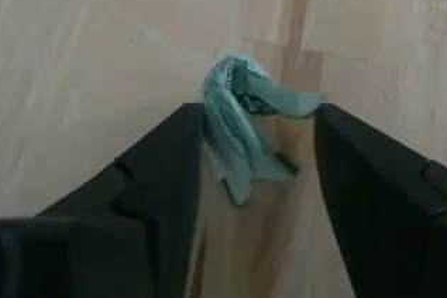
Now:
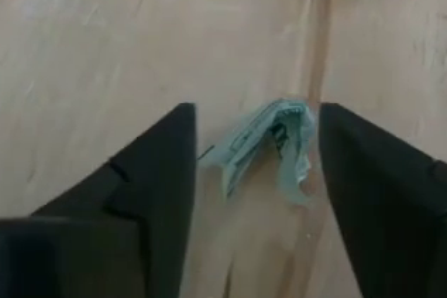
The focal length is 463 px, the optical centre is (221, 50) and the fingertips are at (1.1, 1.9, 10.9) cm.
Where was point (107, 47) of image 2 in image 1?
out of view
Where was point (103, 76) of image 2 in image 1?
[64, 31]
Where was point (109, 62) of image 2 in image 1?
[70, 15]
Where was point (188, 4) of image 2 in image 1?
out of view
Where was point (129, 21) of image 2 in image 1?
out of view
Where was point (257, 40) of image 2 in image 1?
out of view
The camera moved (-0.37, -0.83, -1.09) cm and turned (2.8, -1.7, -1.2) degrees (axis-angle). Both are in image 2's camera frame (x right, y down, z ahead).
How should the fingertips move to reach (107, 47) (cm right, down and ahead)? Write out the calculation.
In image 1: out of view, so can't triangulate
Depth by eye ~ 14.6 cm
Right of the camera = (x - centre x) * depth / focal length = (107 - 221) * 14.6 / 463 = -3.6 cm
Down from the camera = (y - centre y) * depth / focal length = (47 - 50) * 14.6 / 463 = -0.1 cm
Offset = (right, down, depth) - fingertips = (-3.6, -0.1, 14.6) - (1.1, 1.9, 10.9) = (-4.7, -2.0, 3.7) cm
If I closed now, would that point be between the fingertips? no
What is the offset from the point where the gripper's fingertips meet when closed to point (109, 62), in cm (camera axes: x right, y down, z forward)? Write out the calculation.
In image 1: (70, 15)
Lens distortion: small
With the camera's turn undone = (70, 15) rotated by (-2.8, 1.7, 1.2) degrees = (86, 35)
Parallax in y = 35 - 62 = -27 px
Pixels from centre = 35 - 50 = -15 px
Depth = (focal length * move down - pixels from centre * move ahead) / parallax = (463 * (-0.83) - (-15) * (-1.09)) / (-27) = (-384.29 - 16.35) / (-27) = -400.64 / (-27) = 14.8 cm
Right of the camera = (x - centre x) * depth / focal length = (109 - 221) * 14.8 / 463 = -3.6 cm
Down from the camera = (y - centre y) * depth / focal length = (62 - 50) * 14.8 / 463 = 0.4 cm
Offset = (right, down, depth) - fingertips = (-3.6, 0.4, 14.8) - (1.1, 1.9, 10.9) = (-4.7, -1.5, 3.9) cm
If I closed now, would that point be between the fingertips? no
